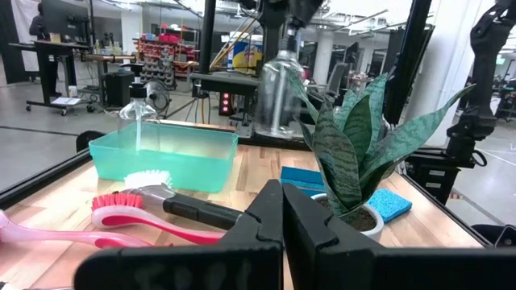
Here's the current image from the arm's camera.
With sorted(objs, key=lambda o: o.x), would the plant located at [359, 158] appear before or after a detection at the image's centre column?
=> after
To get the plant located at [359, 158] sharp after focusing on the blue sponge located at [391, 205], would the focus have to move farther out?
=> no
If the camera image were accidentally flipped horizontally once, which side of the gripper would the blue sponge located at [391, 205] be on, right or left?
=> left
